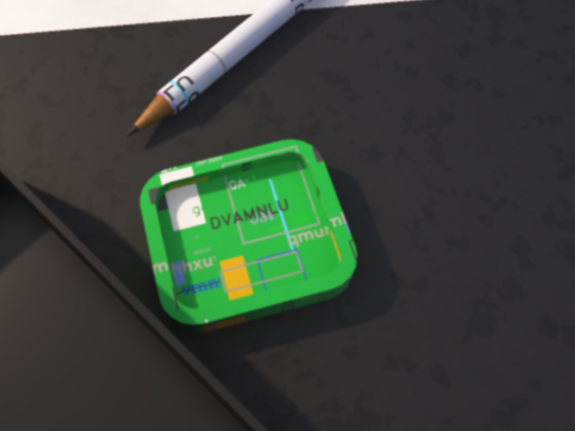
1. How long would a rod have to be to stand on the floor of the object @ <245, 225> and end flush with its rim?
0.8 centimetres
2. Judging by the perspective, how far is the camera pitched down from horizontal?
66 degrees
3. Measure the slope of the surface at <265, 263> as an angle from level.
0 degrees
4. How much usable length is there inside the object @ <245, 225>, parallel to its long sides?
7.3 centimetres
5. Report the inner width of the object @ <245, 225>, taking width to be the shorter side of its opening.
6.2 centimetres
